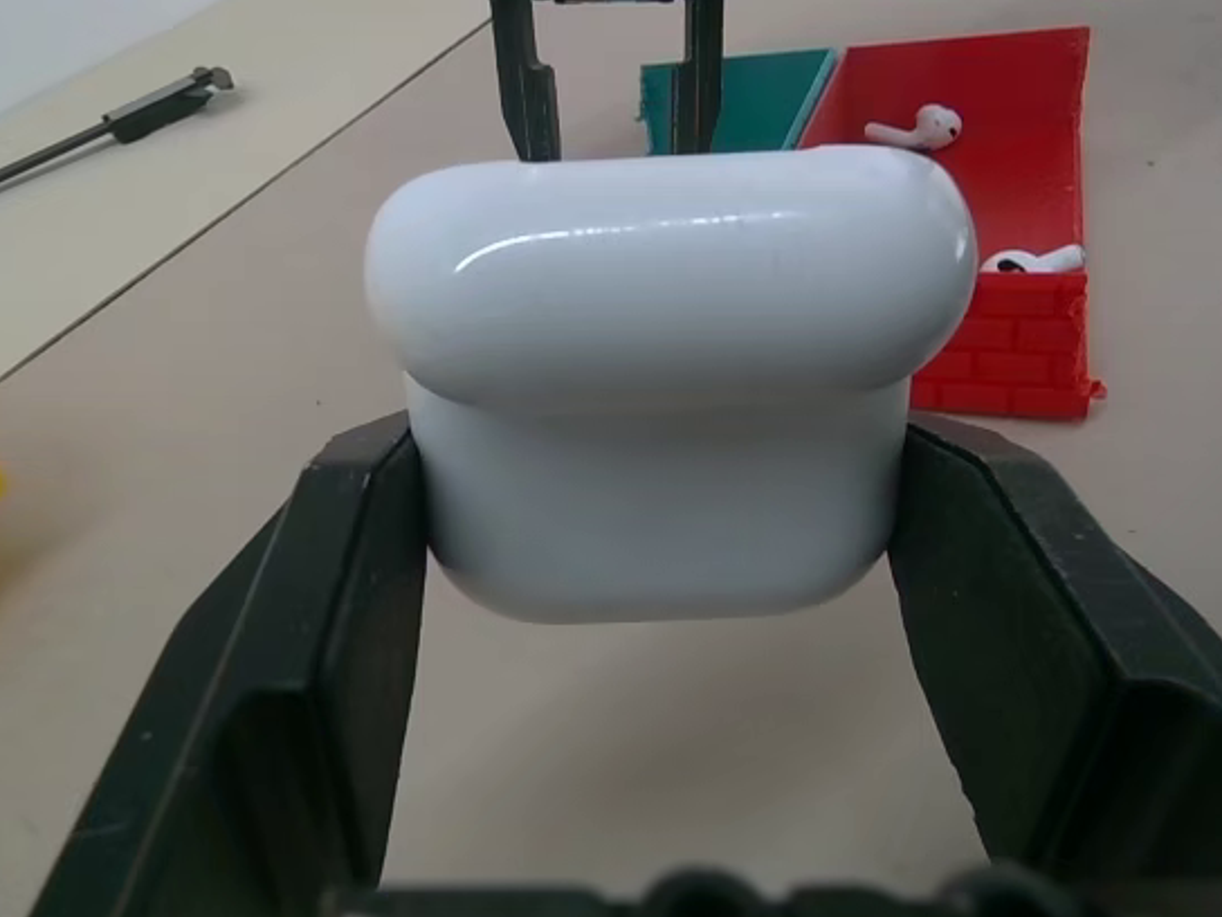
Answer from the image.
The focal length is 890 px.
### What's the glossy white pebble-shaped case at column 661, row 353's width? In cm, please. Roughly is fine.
5 cm

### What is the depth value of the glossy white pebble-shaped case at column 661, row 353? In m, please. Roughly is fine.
0.07 m

